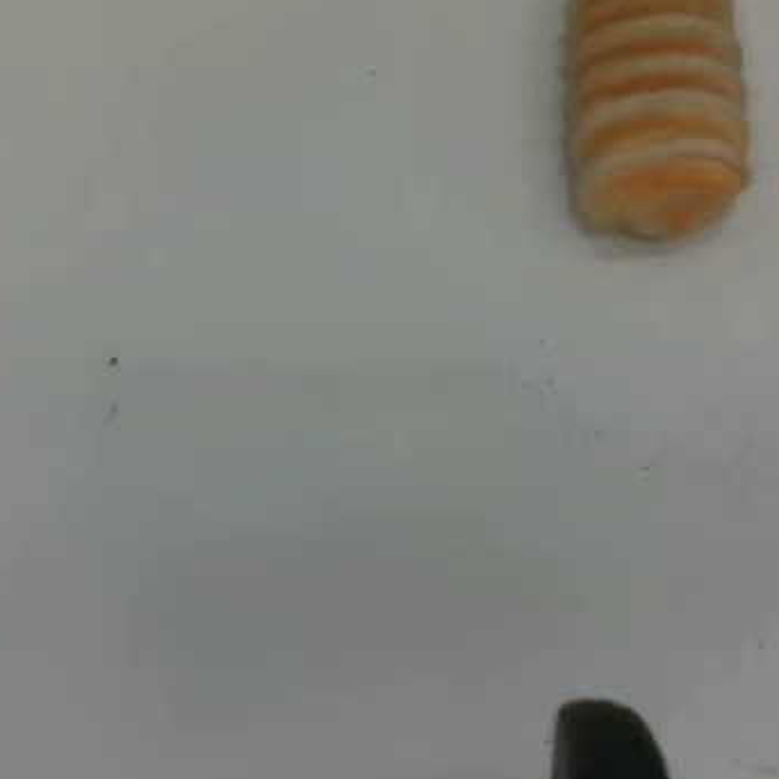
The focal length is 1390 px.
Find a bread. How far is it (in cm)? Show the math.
Position in the image: (654, 89)
Opposite edges: (568, 81), (739, 76)
Apparent span = sqrt((739 - 568)^2 + (81 - 76)^2) = 171 px
Real span: about 6.2 cm
Distance = focal length * real span / apparent span = 1390 * 6.2 / 171 = 50.4 cm
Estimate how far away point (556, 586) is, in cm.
46.0
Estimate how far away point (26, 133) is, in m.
0.553
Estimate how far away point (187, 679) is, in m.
0.450
